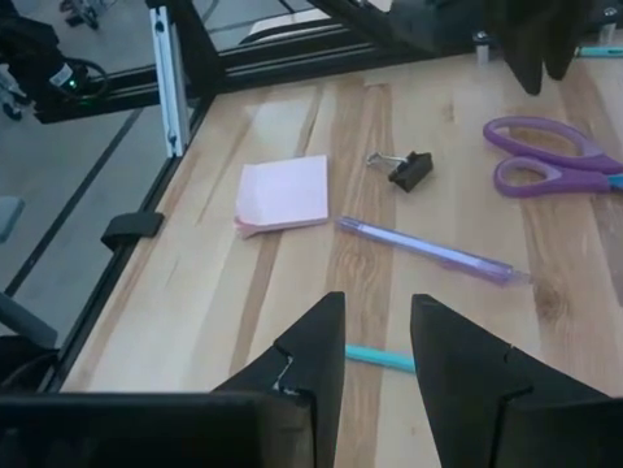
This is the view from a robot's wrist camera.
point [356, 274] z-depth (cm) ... 29.0
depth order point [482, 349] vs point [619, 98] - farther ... point [619, 98]
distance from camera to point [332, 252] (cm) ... 30.8
